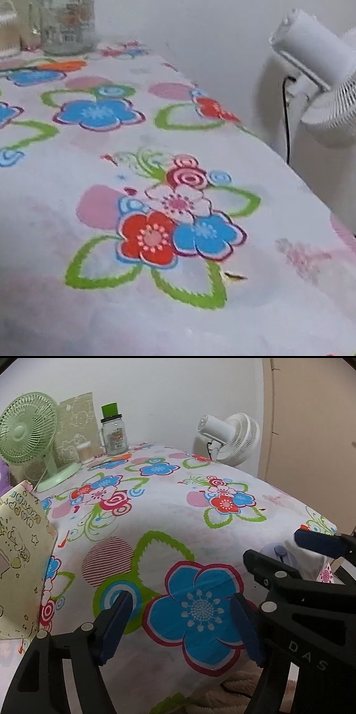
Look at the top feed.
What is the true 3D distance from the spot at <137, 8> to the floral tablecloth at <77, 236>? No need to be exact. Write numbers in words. Six hundred four millimetres
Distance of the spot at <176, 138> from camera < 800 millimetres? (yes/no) Yes
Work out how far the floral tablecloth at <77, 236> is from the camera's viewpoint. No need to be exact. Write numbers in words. One hundred ninety-two millimetres
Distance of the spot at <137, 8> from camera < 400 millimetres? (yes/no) No
